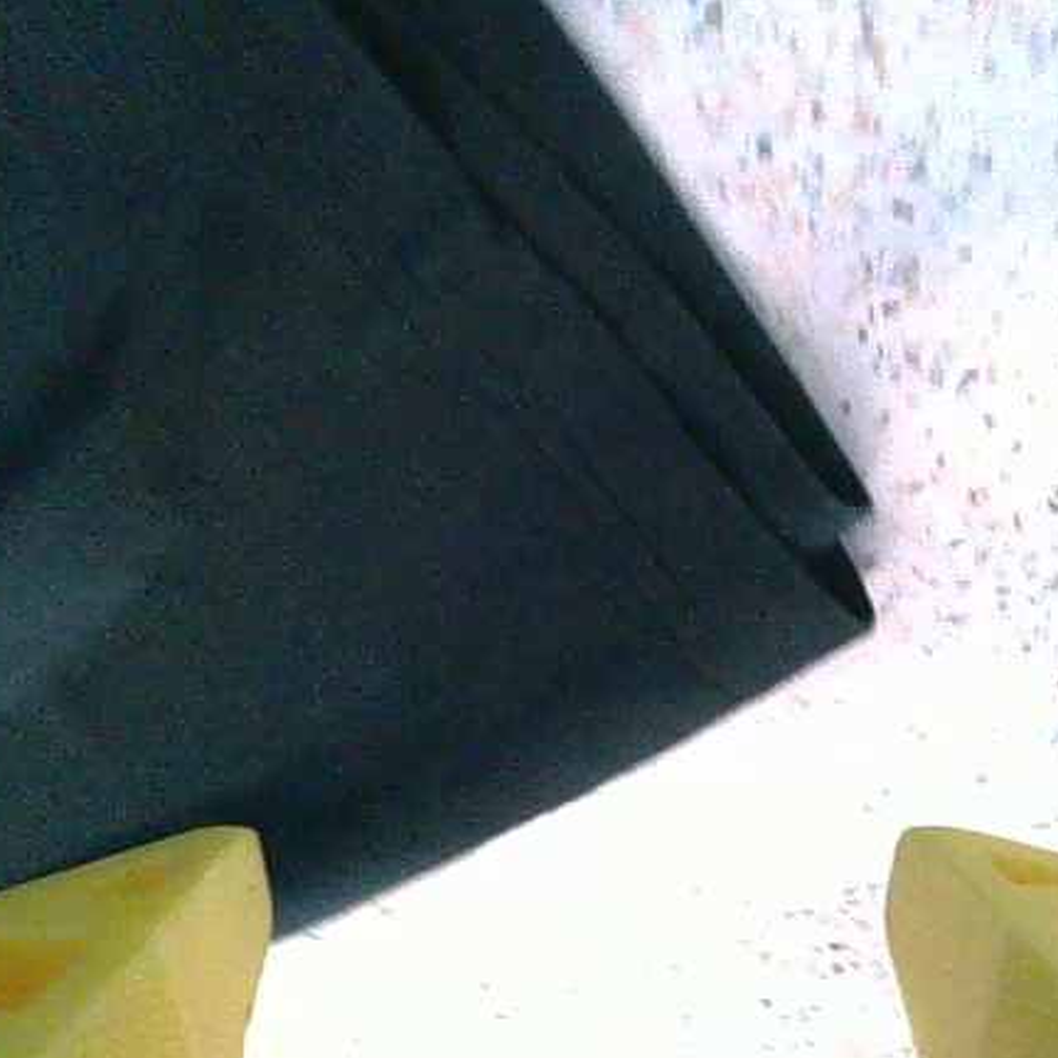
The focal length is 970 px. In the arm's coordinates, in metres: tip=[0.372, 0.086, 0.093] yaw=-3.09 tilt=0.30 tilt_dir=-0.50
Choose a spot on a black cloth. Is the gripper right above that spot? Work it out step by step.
Black cloth: pixel (298, 451)
Where the gripper would land: (690, 581)
Error right in the picture ≈ -0.074 m
Error up in the picture ≈ 0.020 m
Picture right, in the arm's axes = (cos(yaw), sin(yaw)) = (cos(-3.09), sin(-3.09)) = (-0.999, -0.052)
Picture up, in the arm's axes = (-sin(yaw), cos(yaw)) = (0.052, -0.999)
Move = error right × picture right + error up × picture up = -0.074 × (-0.999, -0.052) + 0.020 × (0.052, -0.999) = (0.075, -0.016) m
Goal = tip + move = (0.372, 0.086) + (0.075, -0.016) = (0.447, 0.070) m
Length of the move = √(0.075² + (-0.016)²) = 0.077 m
Lined up (within 0.02 m)? 0.077 ≥ 0.02, so no
